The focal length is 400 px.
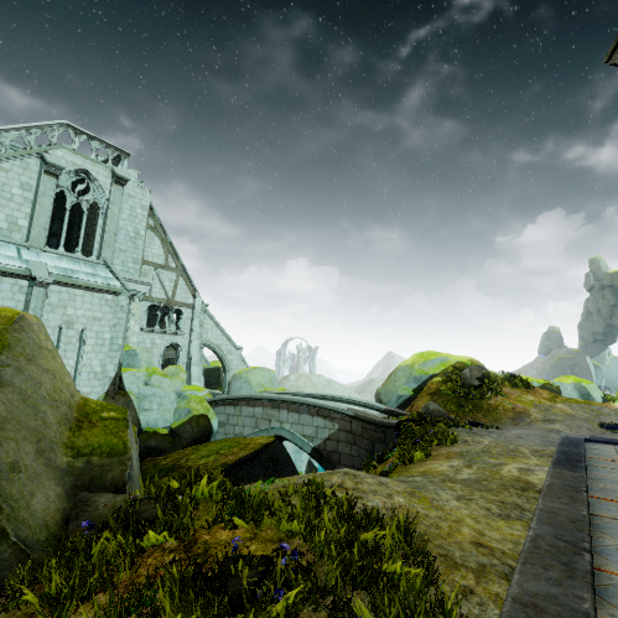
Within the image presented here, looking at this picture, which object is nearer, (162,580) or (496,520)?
(162,580)

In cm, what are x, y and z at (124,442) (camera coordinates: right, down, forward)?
(-331, 240, 751)

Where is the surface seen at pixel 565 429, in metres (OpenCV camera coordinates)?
(10.25, 4.78, 15.39)

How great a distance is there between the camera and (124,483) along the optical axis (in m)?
6.91

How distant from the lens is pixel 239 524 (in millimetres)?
4985

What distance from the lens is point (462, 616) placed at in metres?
3.72

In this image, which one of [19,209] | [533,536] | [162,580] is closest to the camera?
[162,580]

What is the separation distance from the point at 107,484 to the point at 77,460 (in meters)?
0.63

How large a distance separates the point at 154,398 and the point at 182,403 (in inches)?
58.0

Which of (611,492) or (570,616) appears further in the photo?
(611,492)

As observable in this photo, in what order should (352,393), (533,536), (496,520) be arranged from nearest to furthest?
(533,536) < (496,520) < (352,393)

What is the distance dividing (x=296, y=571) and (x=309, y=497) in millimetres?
1563

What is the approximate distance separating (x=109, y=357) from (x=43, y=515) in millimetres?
16677

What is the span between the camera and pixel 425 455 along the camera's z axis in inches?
464

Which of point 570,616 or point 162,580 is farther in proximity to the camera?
point 162,580

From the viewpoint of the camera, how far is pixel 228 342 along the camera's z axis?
3308cm

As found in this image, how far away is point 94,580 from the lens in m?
4.33

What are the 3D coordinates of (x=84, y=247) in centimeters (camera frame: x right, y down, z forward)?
(-1280, -361, 2352)

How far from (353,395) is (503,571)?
59.5 meters

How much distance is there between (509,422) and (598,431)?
3.31 meters

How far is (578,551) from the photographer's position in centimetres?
473

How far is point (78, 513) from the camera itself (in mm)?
6048

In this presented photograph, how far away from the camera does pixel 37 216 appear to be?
62.0 feet
